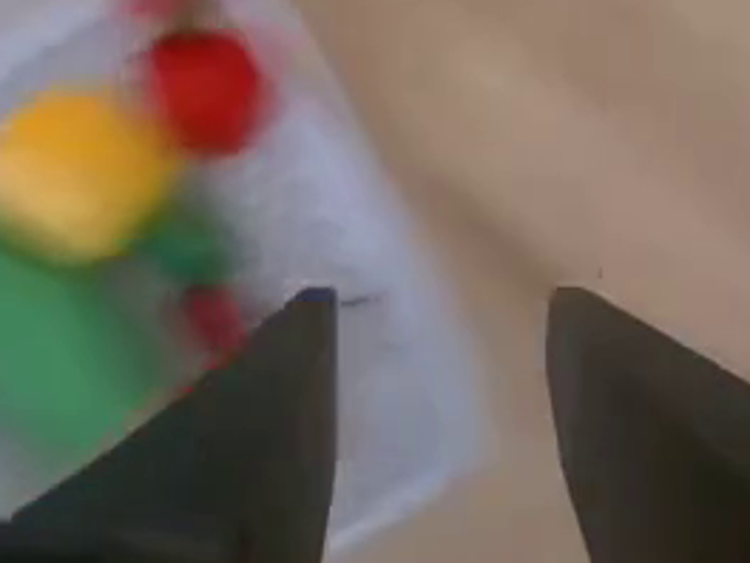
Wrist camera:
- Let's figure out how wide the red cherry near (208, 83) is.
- Approx. 1.4 inches
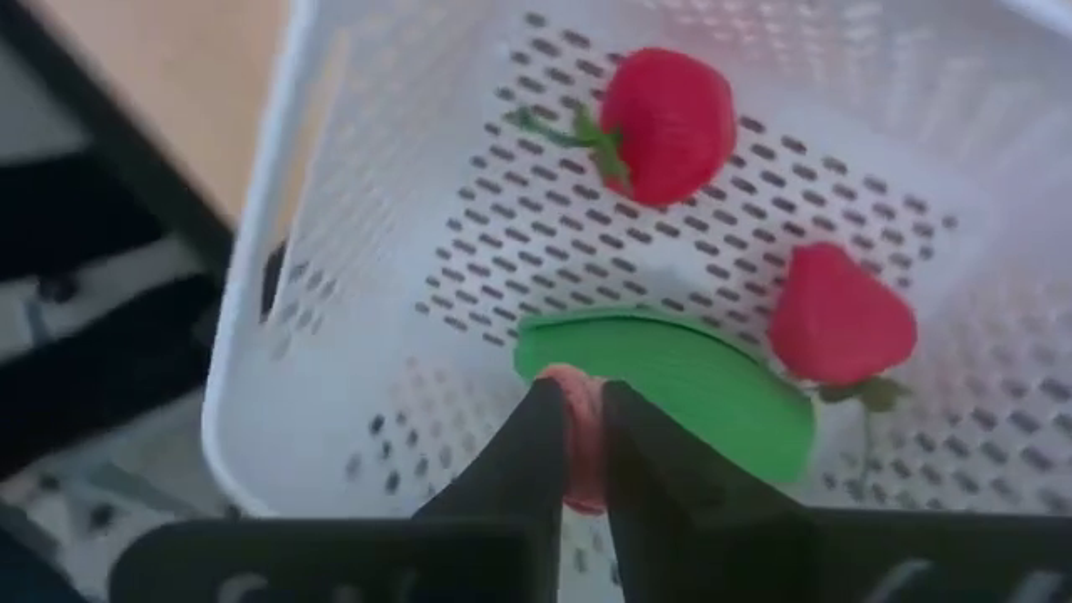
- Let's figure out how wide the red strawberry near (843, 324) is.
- Approx. 1.5 inches
